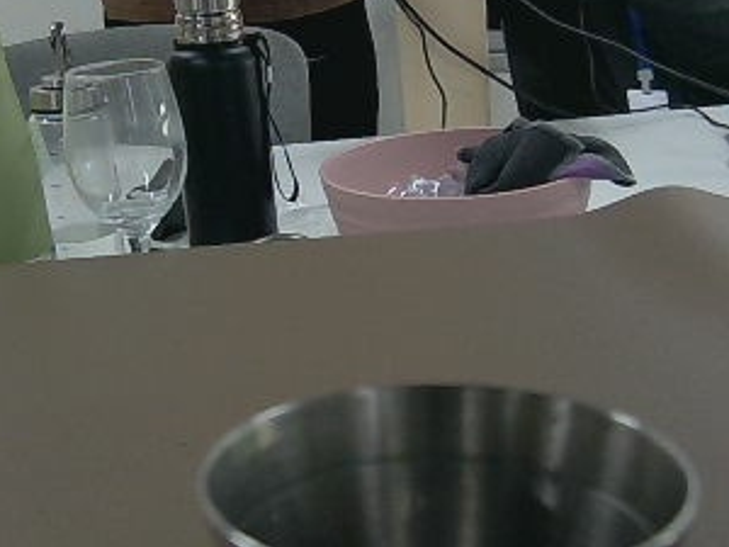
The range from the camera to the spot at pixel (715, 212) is 620 mm.
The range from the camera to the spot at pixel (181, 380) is 473 mm.
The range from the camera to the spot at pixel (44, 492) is 395 mm.
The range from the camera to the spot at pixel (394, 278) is 565 mm.
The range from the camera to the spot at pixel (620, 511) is 190 mm.
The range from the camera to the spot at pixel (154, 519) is 373 mm.
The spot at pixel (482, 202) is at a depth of 709 mm.
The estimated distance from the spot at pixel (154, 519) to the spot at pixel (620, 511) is 218 mm.
